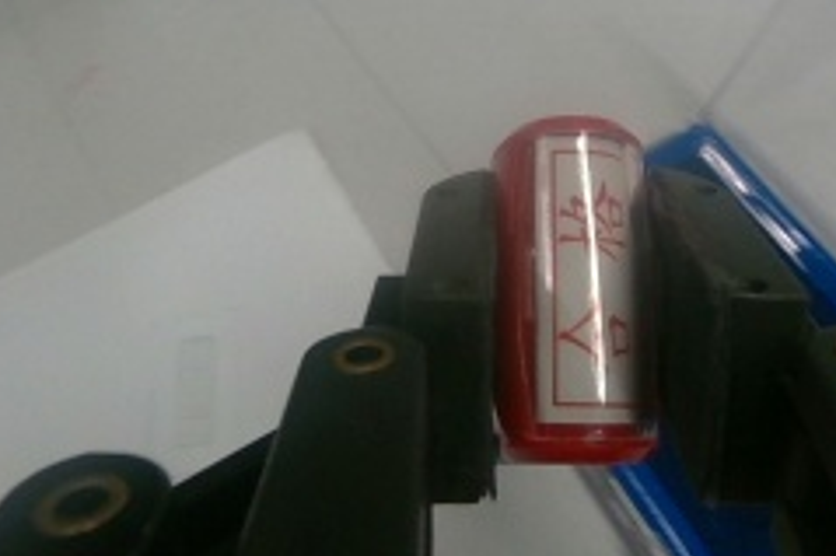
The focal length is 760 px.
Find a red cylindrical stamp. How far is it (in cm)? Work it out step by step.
Position in the image: (568, 162)
Endpoints: (571, 117), (576, 463)
Apparent size = √((576 − 571)² + (463 − 117)²) = 346 px
Real size ≈ 4.3 cm
Depth = focal length × real size ÷ apparent size = 760 × 4.3 ÷ 346 = 9.4 cm
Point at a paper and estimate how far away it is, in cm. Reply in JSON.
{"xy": [124, 347], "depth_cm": 20.4}
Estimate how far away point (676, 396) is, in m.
0.09
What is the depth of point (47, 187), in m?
0.23
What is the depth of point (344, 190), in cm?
23.1
